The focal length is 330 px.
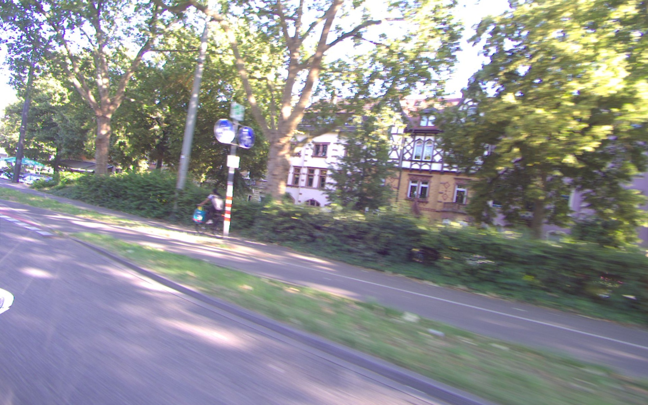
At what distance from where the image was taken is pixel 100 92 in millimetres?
19110

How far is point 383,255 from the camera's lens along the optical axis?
9.53 m

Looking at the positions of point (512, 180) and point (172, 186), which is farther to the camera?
point (512, 180)

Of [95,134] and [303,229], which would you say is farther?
[95,134]

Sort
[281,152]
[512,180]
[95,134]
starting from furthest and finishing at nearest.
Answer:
1. [95,134]
2. [512,180]
3. [281,152]

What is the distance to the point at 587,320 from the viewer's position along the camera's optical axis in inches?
252

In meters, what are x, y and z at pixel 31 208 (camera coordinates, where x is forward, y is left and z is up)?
(12.76, 11.27, 0.11)

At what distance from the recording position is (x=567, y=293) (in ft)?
24.1

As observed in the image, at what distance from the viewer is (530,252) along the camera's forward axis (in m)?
7.33

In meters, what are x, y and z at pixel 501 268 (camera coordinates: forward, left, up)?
(7.69, -4.06, -1.26)

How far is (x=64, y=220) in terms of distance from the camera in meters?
10.8

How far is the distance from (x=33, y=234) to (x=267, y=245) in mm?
5855

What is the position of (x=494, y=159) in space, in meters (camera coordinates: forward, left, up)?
(17.02, -8.63, 2.54)

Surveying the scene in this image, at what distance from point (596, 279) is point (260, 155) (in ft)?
86.1

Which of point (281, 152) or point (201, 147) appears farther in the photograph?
point (201, 147)

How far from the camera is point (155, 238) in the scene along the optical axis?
9490 mm

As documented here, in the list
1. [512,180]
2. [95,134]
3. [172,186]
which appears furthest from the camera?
[95,134]

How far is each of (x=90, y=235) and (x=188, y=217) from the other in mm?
5441

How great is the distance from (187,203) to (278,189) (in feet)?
14.6

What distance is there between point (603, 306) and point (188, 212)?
13.4 meters

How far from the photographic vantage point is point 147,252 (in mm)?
7242

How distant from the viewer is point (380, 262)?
9.06 metres

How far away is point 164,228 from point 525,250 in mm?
10484
